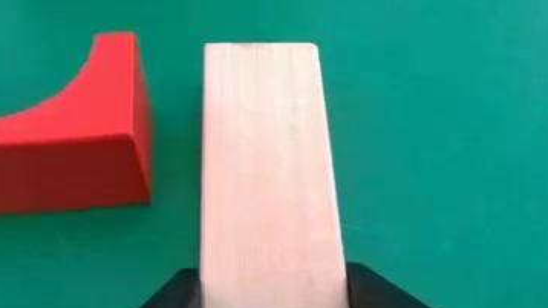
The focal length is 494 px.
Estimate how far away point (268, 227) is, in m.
0.098
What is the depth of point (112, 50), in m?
0.108
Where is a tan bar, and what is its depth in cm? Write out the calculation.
Position in the image: (259, 186)
Edge pixels: (201, 262), (343, 258)
Size in the image = √((343 - 201)² + (262 - 258)²) = 142 px
True size ≈ 2.7 cm
Depth = focal length · true size / size in the image = 494 · 2.7 / 142 = 9.4 cm
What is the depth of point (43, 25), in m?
0.151
